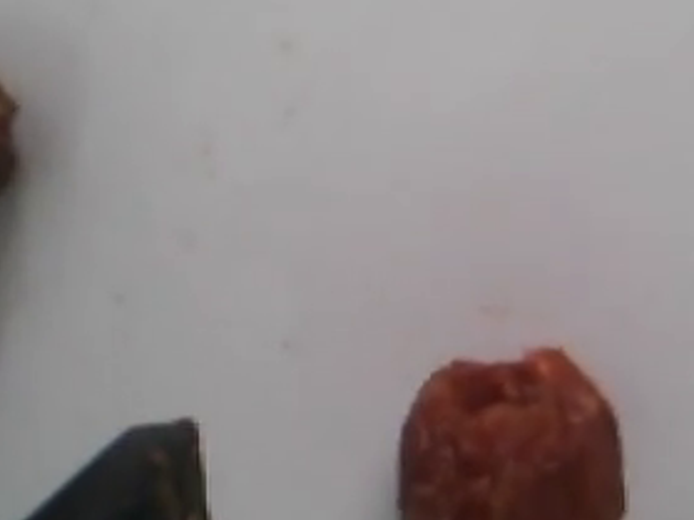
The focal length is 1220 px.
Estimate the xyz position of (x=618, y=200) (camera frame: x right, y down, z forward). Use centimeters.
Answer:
(3.2, -0.7, 14.1)

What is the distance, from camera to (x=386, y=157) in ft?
0.481

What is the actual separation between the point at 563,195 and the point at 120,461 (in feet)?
0.199

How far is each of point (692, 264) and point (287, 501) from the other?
0.061 metres

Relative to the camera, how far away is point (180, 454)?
0.373 ft

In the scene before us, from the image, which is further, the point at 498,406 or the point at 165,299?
the point at 165,299

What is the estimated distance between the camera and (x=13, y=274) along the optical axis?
0.164m

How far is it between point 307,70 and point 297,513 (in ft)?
0.192

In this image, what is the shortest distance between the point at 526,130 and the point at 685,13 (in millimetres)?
23

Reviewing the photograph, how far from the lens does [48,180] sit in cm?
15.9

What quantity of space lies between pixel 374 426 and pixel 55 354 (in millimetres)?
43

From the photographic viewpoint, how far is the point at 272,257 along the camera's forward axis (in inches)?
6.07

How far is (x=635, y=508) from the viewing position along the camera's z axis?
0.152 m

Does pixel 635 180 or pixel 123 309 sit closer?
pixel 635 180

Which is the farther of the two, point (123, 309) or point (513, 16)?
point (123, 309)

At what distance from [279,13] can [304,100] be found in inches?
0.42

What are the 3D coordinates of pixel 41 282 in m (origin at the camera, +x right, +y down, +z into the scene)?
(-0.039, 0.003, 0.163)

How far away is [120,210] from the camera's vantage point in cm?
15.8

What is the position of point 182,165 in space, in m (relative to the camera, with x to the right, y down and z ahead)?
(-0.020, -0.012, 0.154)

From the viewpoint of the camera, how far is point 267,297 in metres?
0.156

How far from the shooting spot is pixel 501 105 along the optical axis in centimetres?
14.1
